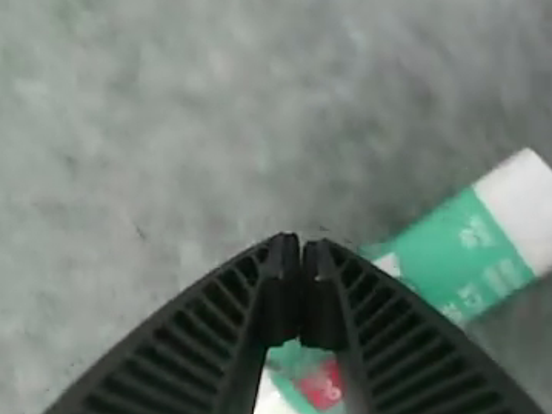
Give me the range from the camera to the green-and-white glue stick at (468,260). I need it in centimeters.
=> 11.5
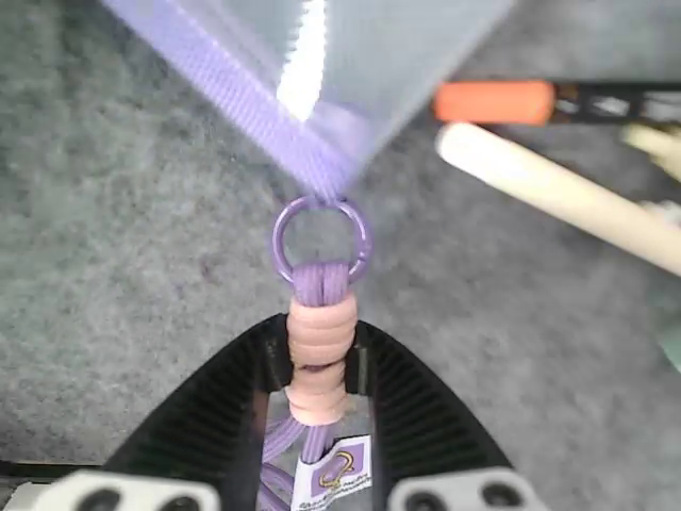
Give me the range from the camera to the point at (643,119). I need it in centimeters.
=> 11.6
